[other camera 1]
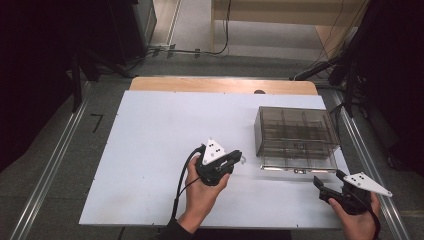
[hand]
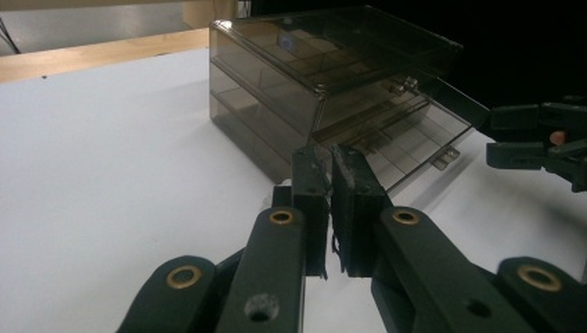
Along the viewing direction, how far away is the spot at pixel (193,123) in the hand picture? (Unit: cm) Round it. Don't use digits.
thirty-one centimetres
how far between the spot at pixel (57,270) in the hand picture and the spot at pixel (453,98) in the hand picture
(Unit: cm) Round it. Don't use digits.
forty centimetres
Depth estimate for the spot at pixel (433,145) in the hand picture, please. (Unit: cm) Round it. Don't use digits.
thirty-six centimetres
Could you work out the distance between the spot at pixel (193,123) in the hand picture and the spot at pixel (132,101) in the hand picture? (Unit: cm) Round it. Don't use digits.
seven centimetres
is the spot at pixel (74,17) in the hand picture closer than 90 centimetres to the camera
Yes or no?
no
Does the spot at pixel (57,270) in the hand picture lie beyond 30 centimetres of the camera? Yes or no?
no
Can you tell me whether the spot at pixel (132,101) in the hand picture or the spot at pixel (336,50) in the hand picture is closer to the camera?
the spot at pixel (132,101) in the hand picture
